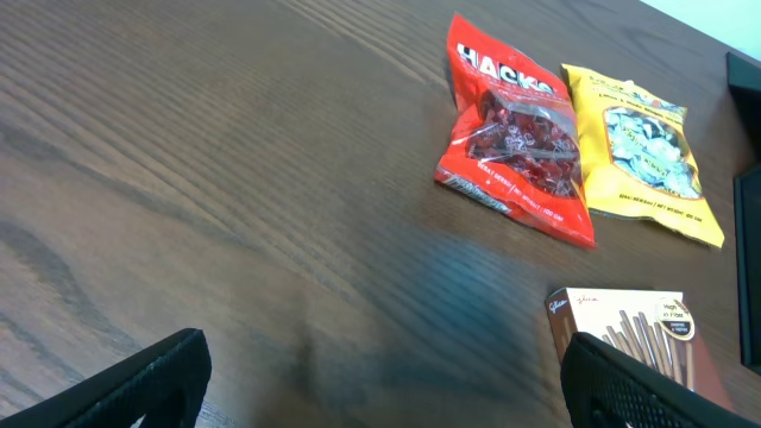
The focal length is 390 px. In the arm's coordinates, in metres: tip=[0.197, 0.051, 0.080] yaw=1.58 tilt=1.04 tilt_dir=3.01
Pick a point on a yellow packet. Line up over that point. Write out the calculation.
Yellow packet: at (637, 161)
Going straight down, the gripper lands at: (330, 397)
Error right in the image ≈ 0.198 m
Error up in the image ≈ 0.154 m
Image right, in the arm's axes = (cos(yaw), sin(yaw)) = (cos(1.58), sin(1.58)) = (-0.009, 1.000)
Image up, in the arm's axes = (-sin(yaw), cos(yaw)) = (-1.000, -0.009)
Move = error right × image right + error up × image up = 0.198 × (-0.009, 1.000) + 0.154 × (-1.000, -0.009) = (-0.156, 0.197) m
Target = tip + move = (0.197, 0.051) + (-0.156, 0.197) = (0.041, 0.248) m
Length of the move = √((-0.156)² + 0.197²) = 0.251 m
Lined up to begin with (within 0.02 m)? 0.251 ≥ 0.02, so no
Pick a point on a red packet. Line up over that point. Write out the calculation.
Red packet: at (511, 161)
Going straight down, the gripper lands at: (330, 397)
Error right in the image ≈ 0.091 m
Error up in the image ≈ 0.126 m
Image right, in the arm's axes = (cos(yaw), sin(yaw)) = (cos(1.58), sin(1.58)) = (-0.009, 1.000)
Image up, in the arm's axes = (-sin(yaw), cos(yaw)) = (-1.000, -0.009)
Move = error right × image right + error up × image up = 0.091 × (-0.009, 1.000) + 0.126 × (-1.000, -0.009) = (-0.127, 0.090) m
Target = tip + move = (0.197, 0.051) + (-0.127, 0.090) = (0.070, 0.141) m
Length of the move = √((-0.127)² + 0.090²) = 0.156 m
Lined up to begin with (within 0.02 m)? 0.156 ≥ 0.02, so no
